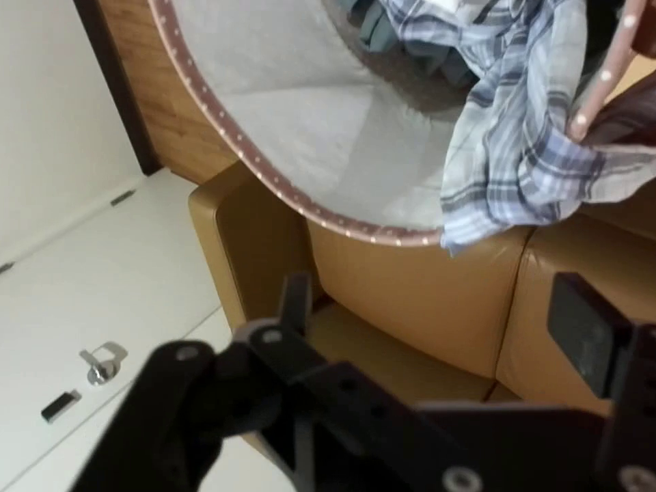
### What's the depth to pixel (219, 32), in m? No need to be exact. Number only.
0.46

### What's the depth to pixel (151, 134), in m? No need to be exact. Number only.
2.71

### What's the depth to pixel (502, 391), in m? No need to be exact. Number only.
1.26

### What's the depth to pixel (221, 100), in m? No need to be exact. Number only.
0.46

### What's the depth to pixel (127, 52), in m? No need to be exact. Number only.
2.37

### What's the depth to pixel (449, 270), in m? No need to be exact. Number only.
1.09

